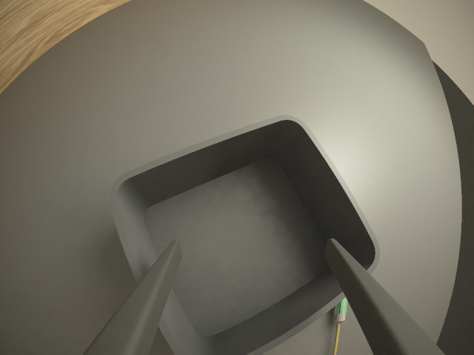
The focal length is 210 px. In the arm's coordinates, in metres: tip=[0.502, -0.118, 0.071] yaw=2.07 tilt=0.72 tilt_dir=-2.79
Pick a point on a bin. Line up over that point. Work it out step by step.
Bin: at (243, 235)
Going straight down, the gripper lands at: (240, 255)
Error right in the image ≈ 0.002 m
Error up in the image ≈ 0.016 m
Image right, in the arm's axes = (cos(yaw), sin(yaw)) = (cos(2.07), sin(2.07)) = (-0.479, 0.878)
Image up, in the arm's axes = (-sin(yaw), cos(yaw)) = (-0.878, -0.479)
Move = error right × image right + error up × image up = 0.002 × (-0.479, 0.878) + 0.016 × (-0.878, -0.479) = (-0.015, -0.006) m
Target = tip + move = (0.502, -0.118) + (-0.015, -0.006) = (0.487, -0.124) m
Length of the move = √((-0.015)² + (-0.006)²) = 0.016 m
Already lined up (within 0.02 m)? 0.016 < 0.02, so yes
